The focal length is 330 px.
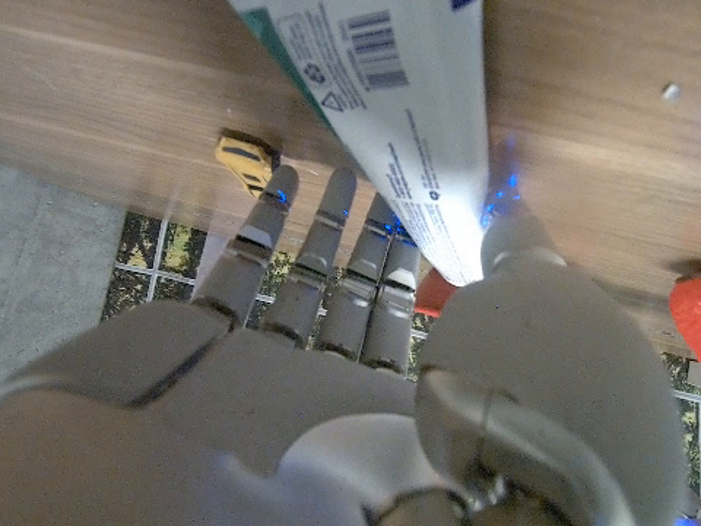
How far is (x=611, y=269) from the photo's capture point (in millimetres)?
203

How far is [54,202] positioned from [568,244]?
0.921 meters

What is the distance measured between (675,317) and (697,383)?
670mm

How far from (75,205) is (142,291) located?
0.217 m

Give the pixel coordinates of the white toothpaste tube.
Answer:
(389,119)

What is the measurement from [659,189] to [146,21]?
0.180m

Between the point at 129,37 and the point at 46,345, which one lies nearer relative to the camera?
the point at 129,37

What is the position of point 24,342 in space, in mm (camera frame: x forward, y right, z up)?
(734, -666, -153)

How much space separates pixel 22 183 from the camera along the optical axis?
0.678m

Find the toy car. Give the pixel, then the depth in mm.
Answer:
[246, 158], 177 mm

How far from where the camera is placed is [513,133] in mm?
105

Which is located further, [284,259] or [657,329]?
[284,259]

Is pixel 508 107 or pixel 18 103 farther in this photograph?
pixel 18 103

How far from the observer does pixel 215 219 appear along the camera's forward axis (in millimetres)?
542

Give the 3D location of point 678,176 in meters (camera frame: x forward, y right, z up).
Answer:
(0.098, 0.107, 0.026)

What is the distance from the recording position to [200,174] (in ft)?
0.936

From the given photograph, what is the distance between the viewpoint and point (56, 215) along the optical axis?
742 millimetres

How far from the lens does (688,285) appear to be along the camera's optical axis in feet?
0.508

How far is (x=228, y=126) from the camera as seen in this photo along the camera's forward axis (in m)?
0.172
